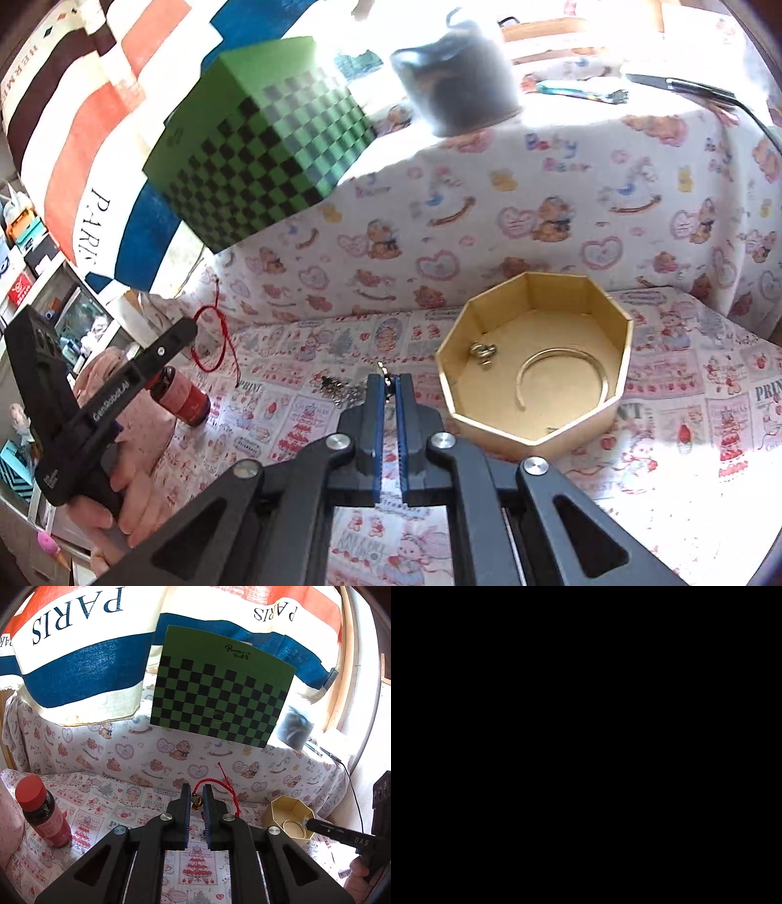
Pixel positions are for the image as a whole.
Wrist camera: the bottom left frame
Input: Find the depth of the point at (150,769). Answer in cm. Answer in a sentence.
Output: The estimated depth of the point at (150,769) from the camera is 25.5 centimetres.
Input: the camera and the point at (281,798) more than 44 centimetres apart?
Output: Nope
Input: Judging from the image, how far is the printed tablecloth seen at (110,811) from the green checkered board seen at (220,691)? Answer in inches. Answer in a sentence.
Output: Measured point to point, the printed tablecloth seen at (110,811) and the green checkered board seen at (220,691) are 9.5 inches apart.
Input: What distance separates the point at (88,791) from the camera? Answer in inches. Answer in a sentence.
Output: The camera is separated from the point at (88,791) by 8.6 inches.
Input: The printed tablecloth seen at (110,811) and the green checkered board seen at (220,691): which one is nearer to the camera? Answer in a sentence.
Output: Comparing how far the printed tablecloth seen at (110,811) and the green checkered board seen at (220,691) are from the camera, the nearer is the green checkered board.
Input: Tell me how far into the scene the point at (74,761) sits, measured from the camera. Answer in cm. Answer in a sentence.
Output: The point at (74,761) lies at roughly 24.4 centimetres from the camera.
